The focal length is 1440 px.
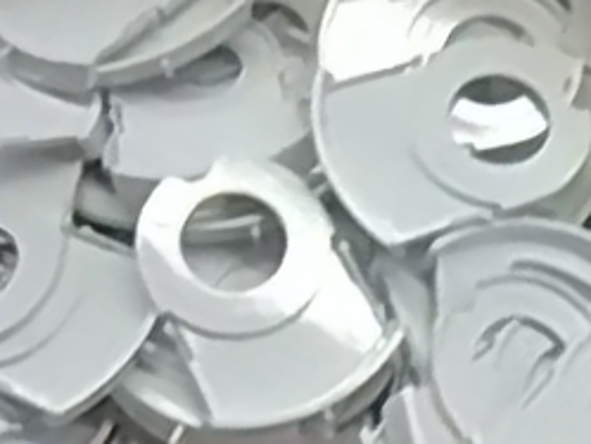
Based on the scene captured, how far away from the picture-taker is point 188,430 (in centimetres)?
39.2

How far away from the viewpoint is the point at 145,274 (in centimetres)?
40.0

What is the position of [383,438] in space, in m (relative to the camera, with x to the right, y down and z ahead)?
(0.023, 0.057, 0.379)

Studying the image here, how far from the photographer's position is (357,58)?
424mm

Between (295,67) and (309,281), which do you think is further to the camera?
(295,67)

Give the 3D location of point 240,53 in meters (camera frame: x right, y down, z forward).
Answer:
(-0.017, -0.053, 0.454)

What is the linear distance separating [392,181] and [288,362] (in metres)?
0.060

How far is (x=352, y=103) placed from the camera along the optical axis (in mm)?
418

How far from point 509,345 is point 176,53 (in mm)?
136

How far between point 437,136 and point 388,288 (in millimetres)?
47

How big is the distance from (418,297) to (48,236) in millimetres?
111

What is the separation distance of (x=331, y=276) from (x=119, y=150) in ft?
0.257

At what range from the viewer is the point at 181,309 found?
39.7 cm

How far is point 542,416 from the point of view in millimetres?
381

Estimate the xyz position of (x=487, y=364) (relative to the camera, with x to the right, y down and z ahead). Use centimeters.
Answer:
(5.2, 3.8, 38.6)

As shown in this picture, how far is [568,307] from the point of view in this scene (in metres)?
0.394

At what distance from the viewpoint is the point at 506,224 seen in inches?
15.97

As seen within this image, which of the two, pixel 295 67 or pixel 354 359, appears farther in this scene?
pixel 295 67

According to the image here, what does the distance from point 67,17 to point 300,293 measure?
0.453 feet

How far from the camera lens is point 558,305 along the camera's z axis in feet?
1.291
